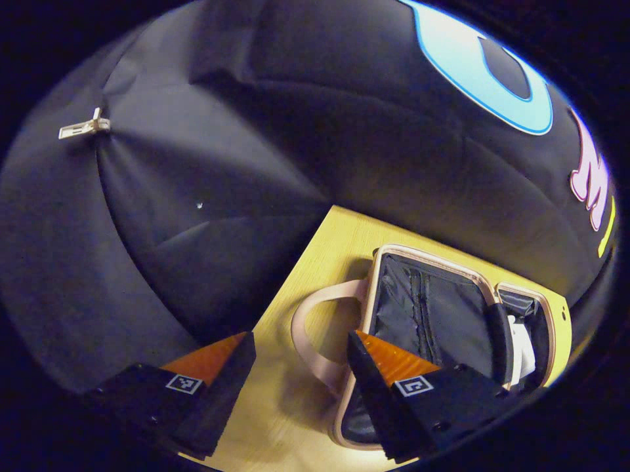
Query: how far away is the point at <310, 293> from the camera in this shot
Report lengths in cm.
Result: 29.2 centimeters from the camera.
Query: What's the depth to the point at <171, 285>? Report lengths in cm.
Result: It's roughly 37.8 centimeters from the lens.
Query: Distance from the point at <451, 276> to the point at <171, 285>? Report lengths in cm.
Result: About 54.7 centimeters apart.
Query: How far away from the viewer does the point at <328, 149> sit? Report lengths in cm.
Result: 33.1 centimeters or so.
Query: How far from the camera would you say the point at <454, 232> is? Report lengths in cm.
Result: Approximately 40.2 centimeters.
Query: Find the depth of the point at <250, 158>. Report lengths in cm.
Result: Its depth is about 34.3 centimeters.
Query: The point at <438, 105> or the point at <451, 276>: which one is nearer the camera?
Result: The point at <438, 105>, I think.
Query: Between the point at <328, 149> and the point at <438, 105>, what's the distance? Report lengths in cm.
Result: ~20.2 centimeters
